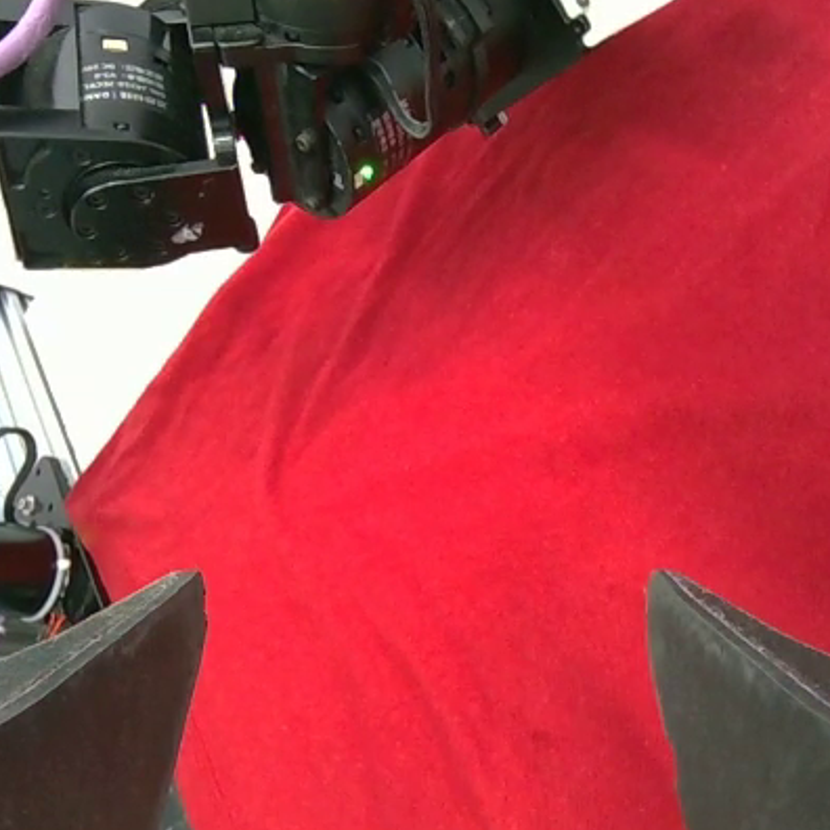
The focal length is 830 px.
Input: Still short of the red fabric at (745,323) after the jaws advance 30 cm straight ahead?
Output: no
Input: For alignment with the red fabric at (745,323), is a left correction of the hand required?
Output: no
